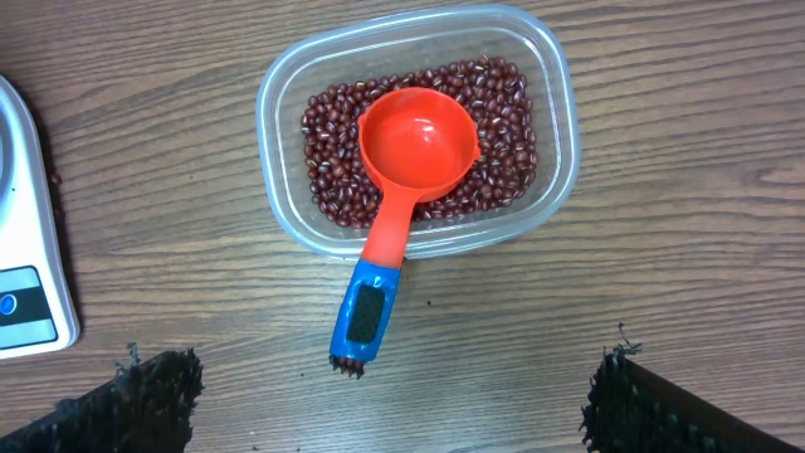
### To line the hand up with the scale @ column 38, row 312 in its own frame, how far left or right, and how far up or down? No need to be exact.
0.25 metres to the left / 0.10 metres down

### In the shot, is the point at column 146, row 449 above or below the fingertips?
below

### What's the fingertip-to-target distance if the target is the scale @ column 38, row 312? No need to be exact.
0.31 metres

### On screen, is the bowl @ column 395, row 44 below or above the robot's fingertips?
above

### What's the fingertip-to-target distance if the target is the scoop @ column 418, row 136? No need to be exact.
0.17 metres

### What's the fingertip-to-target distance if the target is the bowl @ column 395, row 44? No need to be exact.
0.18 metres

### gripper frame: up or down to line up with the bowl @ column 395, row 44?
up

